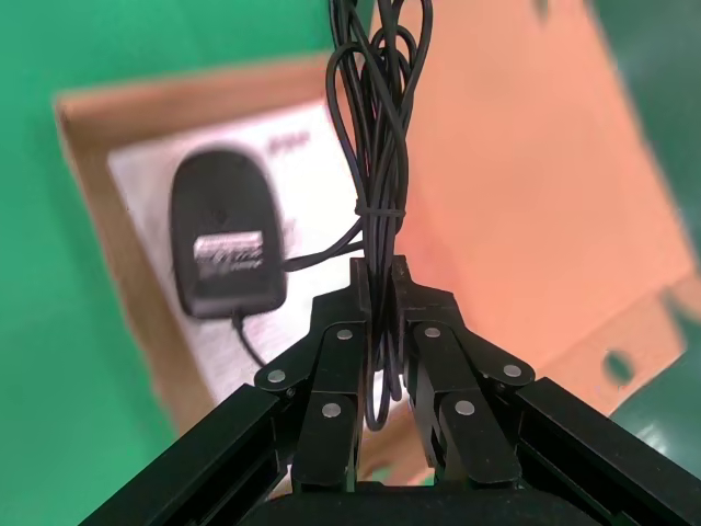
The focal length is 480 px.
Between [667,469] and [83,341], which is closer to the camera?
[667,469]

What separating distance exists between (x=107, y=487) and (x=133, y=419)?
0.108 feet

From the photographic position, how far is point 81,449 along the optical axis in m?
0.228

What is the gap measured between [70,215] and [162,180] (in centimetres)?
5.0

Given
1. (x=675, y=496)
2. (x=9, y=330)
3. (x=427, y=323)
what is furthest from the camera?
(x=9, y=330)

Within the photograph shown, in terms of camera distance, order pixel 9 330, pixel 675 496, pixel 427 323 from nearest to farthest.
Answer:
pixel 675 496 < pixel 427 323 < pixel 9 330

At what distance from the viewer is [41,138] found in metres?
0.247

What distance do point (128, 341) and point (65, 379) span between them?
3.3cm

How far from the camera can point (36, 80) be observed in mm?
250

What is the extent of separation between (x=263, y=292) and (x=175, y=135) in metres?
0.103

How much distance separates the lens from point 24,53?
250mm

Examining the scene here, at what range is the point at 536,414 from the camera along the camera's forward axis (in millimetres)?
91

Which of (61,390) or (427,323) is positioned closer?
(427,323)

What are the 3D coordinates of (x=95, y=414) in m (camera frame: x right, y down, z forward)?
(-0.126, 0.075, 0.234)

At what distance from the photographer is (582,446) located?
8.2 centimetres

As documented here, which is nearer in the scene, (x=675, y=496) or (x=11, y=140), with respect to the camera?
(x=675, y=496)

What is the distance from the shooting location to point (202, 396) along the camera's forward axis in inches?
10.24

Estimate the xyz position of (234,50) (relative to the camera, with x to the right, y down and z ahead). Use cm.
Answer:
(-7.3, -13.4, 30.2)

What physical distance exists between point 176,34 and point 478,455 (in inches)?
11.67

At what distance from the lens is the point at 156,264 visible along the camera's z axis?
0.850 ft

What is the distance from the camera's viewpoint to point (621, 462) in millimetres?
77

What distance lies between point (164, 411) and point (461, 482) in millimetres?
213

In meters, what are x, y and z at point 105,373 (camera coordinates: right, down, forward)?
(-0.124, 0.056, 0.240)
